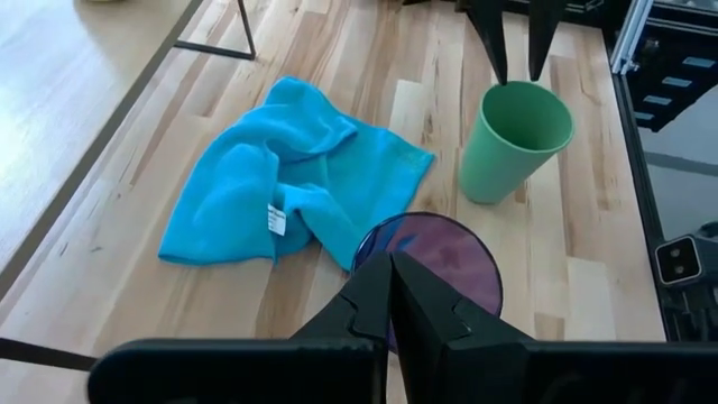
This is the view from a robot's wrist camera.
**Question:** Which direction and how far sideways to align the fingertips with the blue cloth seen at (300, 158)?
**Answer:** Left: 0.080 meters

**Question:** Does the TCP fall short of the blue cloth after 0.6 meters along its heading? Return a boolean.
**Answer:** False

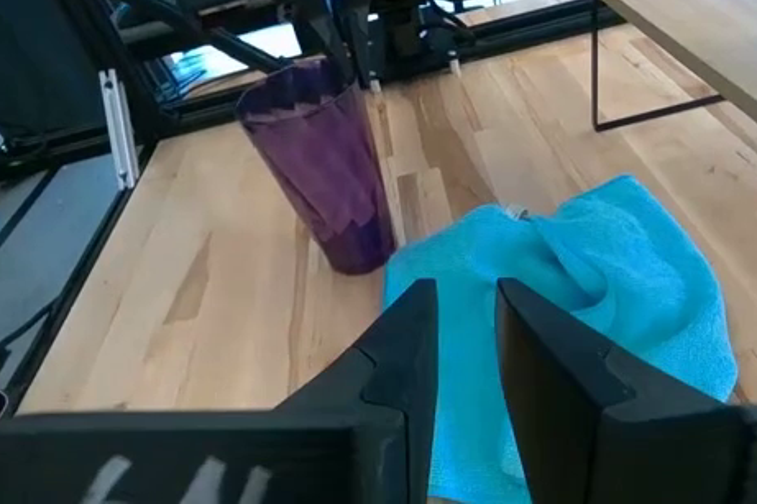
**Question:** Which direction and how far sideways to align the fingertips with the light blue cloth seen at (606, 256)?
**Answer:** Right: 0.106 meters

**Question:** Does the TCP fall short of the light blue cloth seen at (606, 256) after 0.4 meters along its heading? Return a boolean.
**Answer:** False

